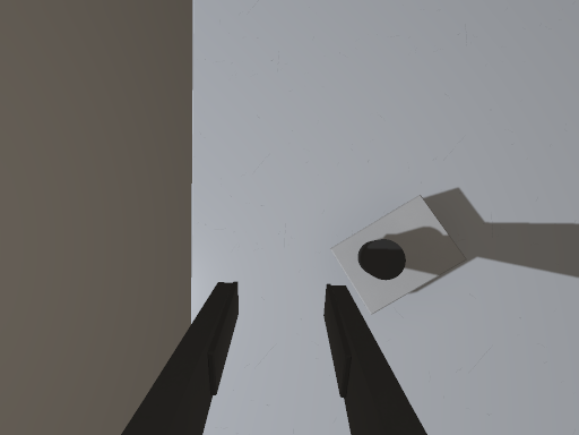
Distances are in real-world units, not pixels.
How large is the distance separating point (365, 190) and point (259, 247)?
109 mm

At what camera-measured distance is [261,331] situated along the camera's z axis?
23.3 cm

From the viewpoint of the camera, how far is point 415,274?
0.600ft

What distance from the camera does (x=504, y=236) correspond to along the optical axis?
0.702ft

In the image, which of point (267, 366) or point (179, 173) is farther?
point (179, 173)

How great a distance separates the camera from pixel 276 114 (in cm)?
25.5

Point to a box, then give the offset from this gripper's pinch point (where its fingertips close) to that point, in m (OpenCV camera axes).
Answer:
(418, 248), offset (0.095, -0.016, 0.062)

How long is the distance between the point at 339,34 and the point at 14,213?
0.512m

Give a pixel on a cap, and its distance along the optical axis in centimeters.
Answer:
(382,258), 15.7 centimeters

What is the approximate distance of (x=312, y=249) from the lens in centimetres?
23.5

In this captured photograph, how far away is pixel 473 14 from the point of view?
9.41 inches

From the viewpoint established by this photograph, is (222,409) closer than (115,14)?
Yes

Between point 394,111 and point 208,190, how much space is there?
188 millimetres

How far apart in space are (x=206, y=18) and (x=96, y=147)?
0.415 m

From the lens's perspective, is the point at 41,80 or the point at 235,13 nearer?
the point at 235,13

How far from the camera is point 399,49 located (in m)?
0.245

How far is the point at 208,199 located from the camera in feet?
0.836

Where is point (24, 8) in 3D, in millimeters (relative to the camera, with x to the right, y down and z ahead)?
(-428, -337, 424)

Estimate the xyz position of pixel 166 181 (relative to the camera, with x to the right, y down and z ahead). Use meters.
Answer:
(-0.365, -0.106, 0.782)
